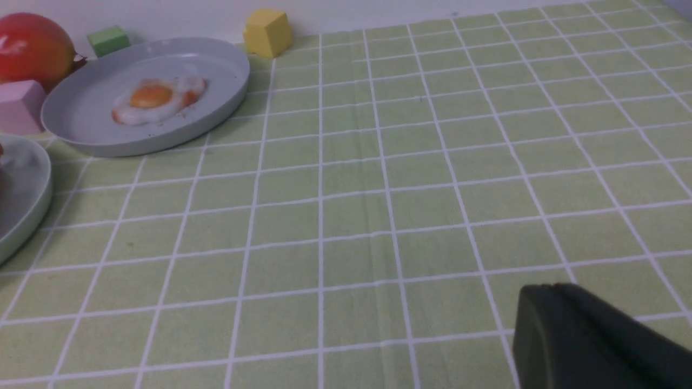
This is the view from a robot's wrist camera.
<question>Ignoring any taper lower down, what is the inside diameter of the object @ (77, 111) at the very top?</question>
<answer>~7 in</answer>
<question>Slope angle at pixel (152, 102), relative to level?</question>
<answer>~8°</answer>
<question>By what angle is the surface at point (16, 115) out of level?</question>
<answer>~89°</answer>
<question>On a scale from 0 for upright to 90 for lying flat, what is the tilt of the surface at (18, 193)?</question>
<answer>~88°</answer>
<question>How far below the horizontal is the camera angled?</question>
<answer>~42°</answer>
